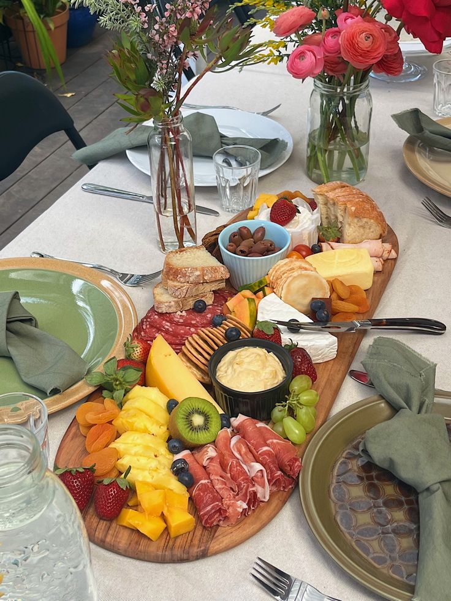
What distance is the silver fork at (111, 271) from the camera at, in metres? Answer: I'd estimate 1.42 metres.
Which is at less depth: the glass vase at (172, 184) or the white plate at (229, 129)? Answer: Should be the glass vase.
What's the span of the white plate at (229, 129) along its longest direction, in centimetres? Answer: close to 27 centimetres
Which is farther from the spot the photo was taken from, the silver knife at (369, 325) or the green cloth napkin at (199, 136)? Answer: Looks like the green cloth napkin.
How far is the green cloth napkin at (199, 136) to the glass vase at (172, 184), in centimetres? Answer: Roughly 27 centimetres.
